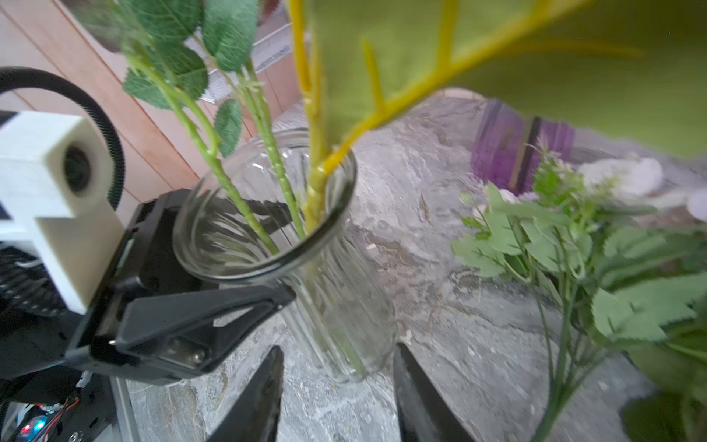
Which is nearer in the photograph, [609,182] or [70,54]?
[609,182]

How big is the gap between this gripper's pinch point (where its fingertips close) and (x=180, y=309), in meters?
0.089

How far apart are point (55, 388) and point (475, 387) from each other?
47.3 centimetres

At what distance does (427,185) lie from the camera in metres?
0.395

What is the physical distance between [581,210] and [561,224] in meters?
0.015

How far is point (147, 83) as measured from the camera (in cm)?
12.0

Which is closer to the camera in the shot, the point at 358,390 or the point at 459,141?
the point at 358,390

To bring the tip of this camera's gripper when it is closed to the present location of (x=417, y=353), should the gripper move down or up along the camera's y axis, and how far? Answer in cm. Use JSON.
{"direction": "down", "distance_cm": 7.9}

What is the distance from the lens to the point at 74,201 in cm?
9.9

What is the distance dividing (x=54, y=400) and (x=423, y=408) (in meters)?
0.466

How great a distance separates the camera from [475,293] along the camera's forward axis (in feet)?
0.897

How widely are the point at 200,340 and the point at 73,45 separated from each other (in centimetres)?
61.8

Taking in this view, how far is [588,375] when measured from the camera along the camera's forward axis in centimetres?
20.7

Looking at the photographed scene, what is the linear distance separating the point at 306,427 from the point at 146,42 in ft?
0.527

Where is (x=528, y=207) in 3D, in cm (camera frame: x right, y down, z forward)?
(15.6, -0.8, 20.3)

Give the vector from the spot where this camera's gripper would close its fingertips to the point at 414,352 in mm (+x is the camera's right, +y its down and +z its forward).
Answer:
(72, 79, 160)

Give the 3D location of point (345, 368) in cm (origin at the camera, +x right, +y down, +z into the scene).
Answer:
(0.6, 13.8, 24.2)

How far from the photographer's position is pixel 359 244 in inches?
14.21

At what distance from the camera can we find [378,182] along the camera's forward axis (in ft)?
1.419

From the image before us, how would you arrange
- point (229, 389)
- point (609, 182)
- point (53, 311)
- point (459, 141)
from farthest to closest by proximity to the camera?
point (459, 141) > point (229, 389) > point (609, 182) > point (53, 311)

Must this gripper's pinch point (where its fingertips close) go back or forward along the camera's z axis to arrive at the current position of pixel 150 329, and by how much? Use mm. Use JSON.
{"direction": "forward", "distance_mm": 23}

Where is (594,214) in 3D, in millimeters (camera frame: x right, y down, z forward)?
(189, -2, 182)

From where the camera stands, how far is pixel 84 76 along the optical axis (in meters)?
0.469

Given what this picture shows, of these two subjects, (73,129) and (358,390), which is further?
(358,390)

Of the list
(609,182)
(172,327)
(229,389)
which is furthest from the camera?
(229,389)

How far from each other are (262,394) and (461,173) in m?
0.404

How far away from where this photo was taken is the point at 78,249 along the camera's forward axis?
12.5 cm
